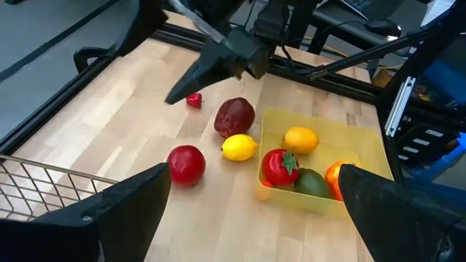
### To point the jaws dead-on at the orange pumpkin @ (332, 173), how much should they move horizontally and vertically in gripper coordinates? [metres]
Right by 0.170 m, down by 0.165 m.

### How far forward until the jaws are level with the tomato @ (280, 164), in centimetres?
27.0 cm.

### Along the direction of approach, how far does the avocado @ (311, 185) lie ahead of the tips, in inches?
10.4 in.

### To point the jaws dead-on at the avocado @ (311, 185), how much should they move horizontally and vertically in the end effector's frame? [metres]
Right by 0.123 m, down by 0.172 m.

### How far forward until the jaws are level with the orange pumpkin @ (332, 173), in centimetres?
29.2 cm.

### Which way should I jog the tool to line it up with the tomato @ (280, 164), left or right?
Right.

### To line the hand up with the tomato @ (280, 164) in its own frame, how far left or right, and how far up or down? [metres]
Right by 0.068 m, down by 0.136 m.

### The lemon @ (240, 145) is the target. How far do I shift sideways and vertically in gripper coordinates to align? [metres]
Left by 0.001 m, down by 0.119 m.

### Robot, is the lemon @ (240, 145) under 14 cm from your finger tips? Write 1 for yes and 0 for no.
0

